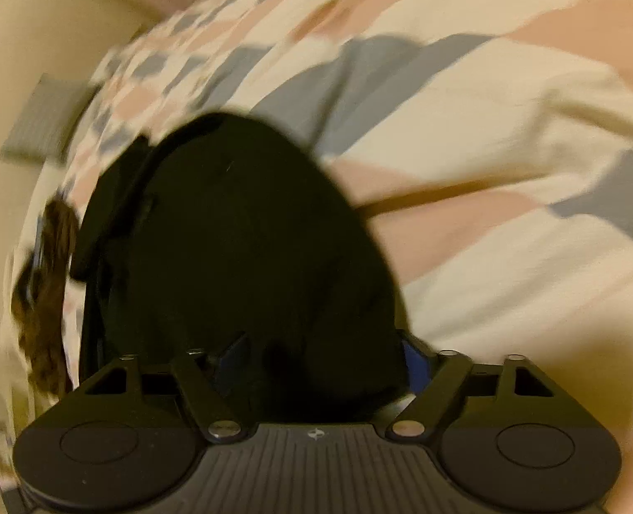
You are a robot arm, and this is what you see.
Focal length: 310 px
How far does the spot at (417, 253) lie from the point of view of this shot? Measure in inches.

5.1 in.

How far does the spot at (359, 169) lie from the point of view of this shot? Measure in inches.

6.2 in.

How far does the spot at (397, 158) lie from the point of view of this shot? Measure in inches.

5.8 in.

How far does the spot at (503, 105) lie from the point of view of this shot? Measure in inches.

4.7 in.

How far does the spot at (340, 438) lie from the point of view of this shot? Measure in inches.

2.2 in.

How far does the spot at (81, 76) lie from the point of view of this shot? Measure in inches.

34.9 in.

